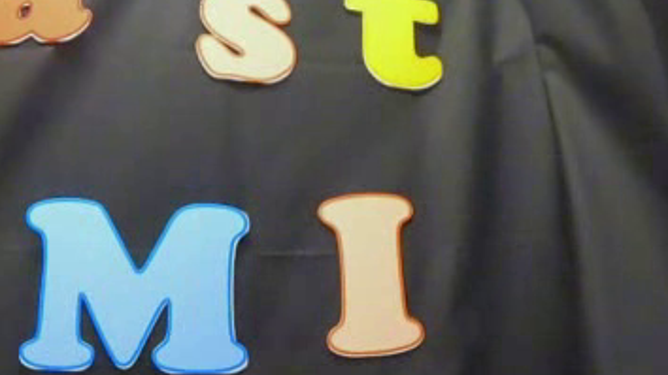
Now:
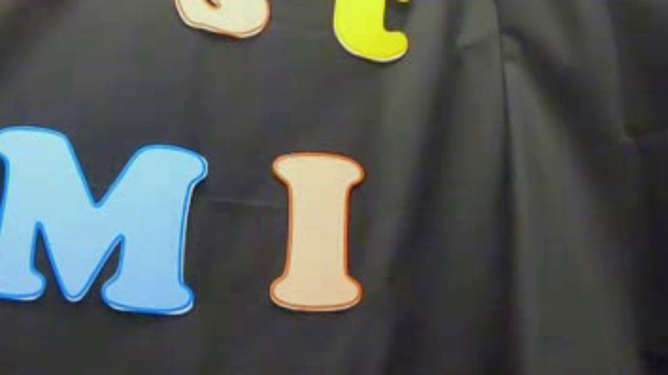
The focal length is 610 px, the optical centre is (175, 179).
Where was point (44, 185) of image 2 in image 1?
[84, 255]
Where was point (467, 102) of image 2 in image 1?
[511, 120]
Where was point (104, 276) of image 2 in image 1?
[154, 340]
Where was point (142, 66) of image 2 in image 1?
[171, 125]
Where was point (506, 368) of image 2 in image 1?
out of view
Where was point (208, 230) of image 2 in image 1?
[257, 285]
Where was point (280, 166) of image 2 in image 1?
[325, 212]
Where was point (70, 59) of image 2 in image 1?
[98, 124]
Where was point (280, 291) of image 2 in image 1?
[337, 339]
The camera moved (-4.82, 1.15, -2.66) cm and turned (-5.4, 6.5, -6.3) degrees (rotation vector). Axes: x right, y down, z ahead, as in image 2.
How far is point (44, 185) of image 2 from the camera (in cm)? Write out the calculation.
In image 1: (84, 255)
Lens distortion: too large to triangulate
Estimated depth ≈ 95.5 cm
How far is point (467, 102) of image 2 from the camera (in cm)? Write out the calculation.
In image 1: (511, 120)
Lens distortion: too large to triangulate
Estimated depth ≈ 109.3 cm
